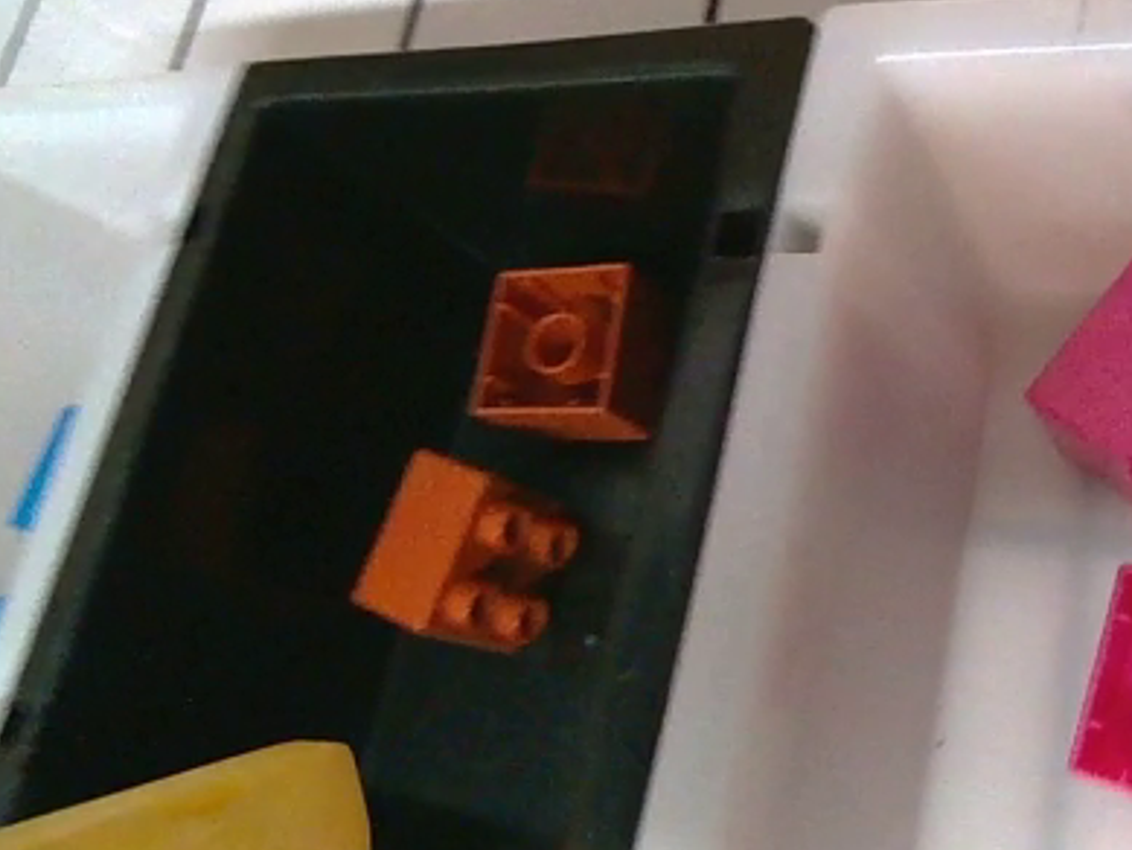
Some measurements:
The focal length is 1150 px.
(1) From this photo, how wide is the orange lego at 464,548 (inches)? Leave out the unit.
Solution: 1.2
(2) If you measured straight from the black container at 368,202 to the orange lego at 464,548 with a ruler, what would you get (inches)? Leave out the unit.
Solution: 2.9
